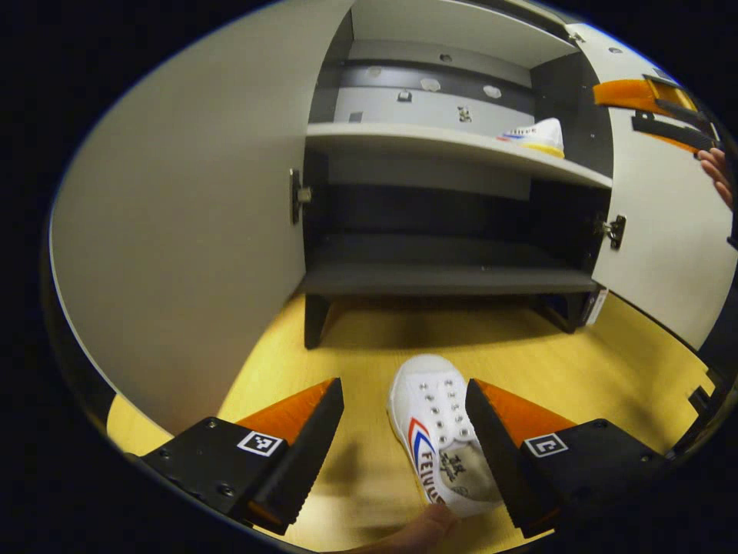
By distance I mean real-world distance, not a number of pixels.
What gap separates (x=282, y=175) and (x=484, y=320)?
0.407 m

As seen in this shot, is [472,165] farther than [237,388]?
Yes

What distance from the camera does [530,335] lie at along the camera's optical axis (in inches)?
14.03

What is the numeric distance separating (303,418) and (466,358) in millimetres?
289

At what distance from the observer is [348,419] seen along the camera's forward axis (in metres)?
0.233

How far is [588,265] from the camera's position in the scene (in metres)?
0.297

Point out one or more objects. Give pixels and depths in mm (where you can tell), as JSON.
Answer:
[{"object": "open shoe cabinet", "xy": [452, 277], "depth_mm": 300}, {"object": "white shoe", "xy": [440, 431]}, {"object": "yellow wooden floor", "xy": [629, 369]}]

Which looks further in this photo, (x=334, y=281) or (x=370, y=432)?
(x=334, y=281)

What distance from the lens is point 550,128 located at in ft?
0.669

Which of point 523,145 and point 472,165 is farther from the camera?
point 472,165

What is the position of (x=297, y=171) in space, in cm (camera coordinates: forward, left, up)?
(21.1, 7.3, 11.5)

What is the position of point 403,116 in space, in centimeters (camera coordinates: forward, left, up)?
(41.9, -5.7, 39.1)

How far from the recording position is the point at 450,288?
28.6cm

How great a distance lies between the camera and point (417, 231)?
510 millimetres

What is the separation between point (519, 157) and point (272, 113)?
276mm

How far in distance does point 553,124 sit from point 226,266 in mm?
404

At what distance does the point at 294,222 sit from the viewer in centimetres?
23.1

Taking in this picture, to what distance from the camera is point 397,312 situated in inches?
17.14
